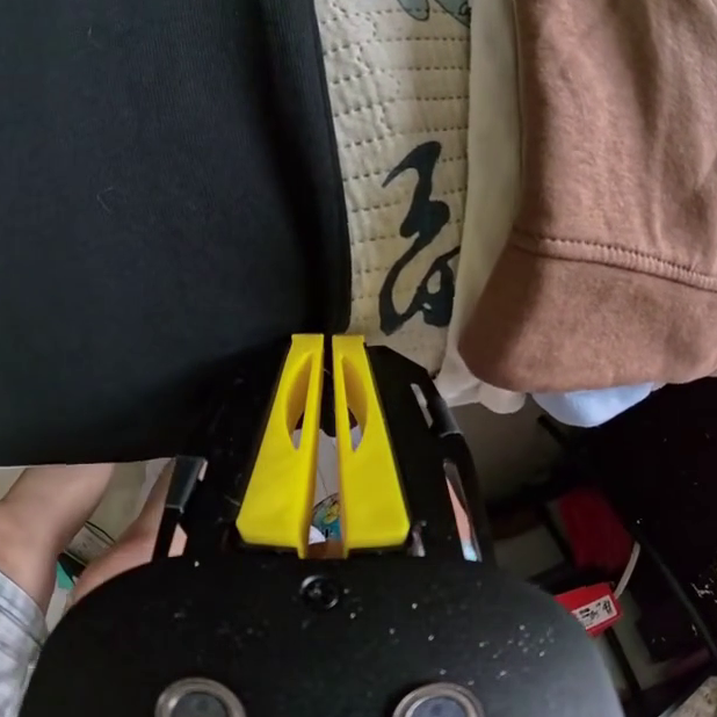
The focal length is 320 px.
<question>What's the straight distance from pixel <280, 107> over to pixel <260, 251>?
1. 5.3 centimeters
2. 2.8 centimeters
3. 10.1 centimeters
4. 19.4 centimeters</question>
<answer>1</answer>
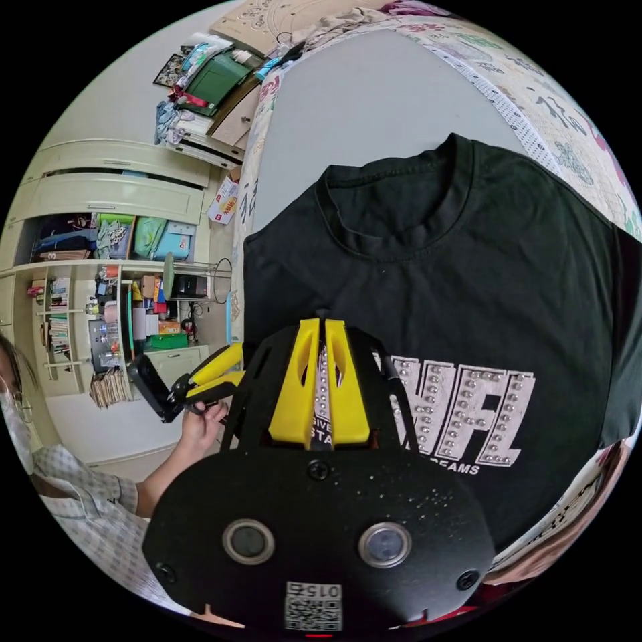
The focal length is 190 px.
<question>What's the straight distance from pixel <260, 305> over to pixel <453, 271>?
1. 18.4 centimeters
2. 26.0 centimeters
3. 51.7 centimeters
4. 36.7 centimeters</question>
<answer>2</answer>
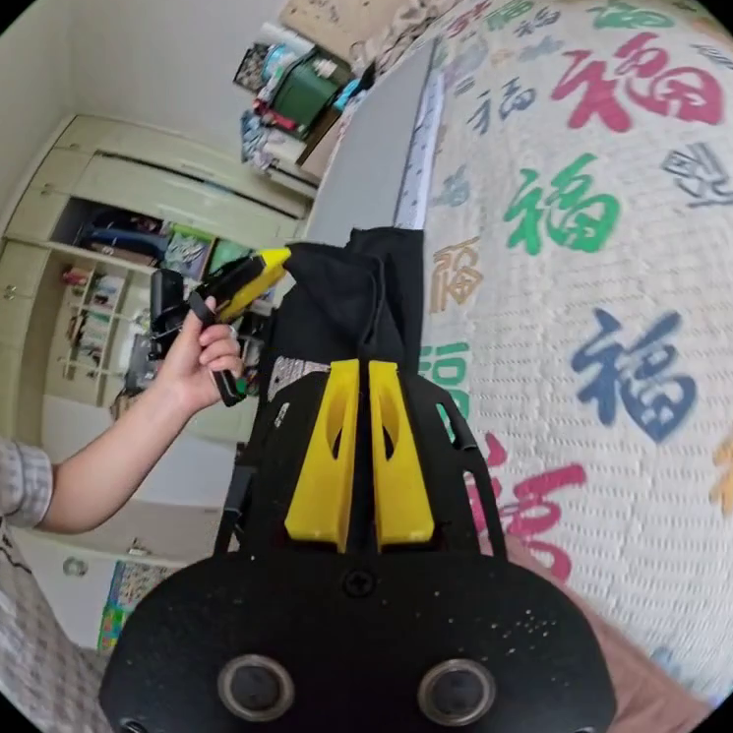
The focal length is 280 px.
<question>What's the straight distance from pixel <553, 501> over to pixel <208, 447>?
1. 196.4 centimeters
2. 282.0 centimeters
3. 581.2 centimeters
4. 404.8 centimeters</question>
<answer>2</answer>
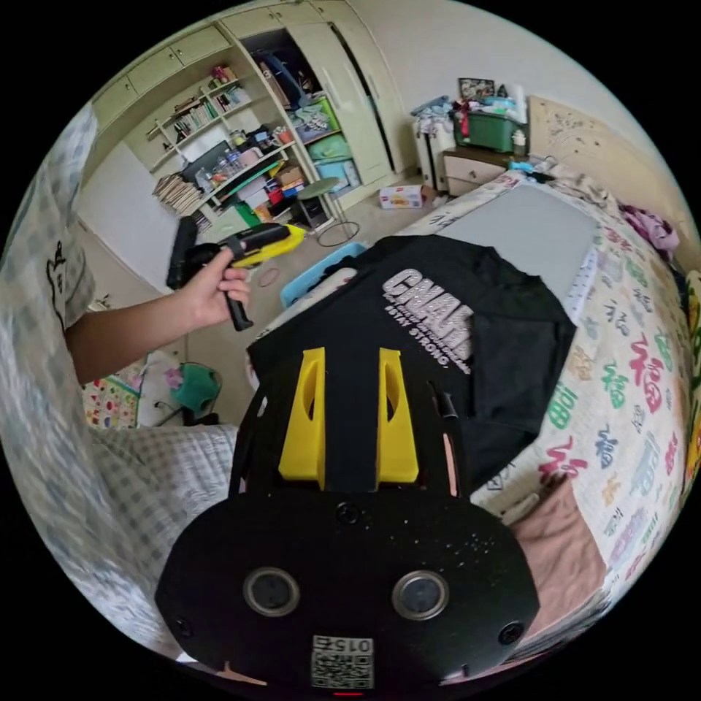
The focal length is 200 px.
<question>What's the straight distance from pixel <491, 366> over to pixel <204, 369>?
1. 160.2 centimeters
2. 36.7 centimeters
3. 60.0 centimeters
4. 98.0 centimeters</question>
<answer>1</answer>
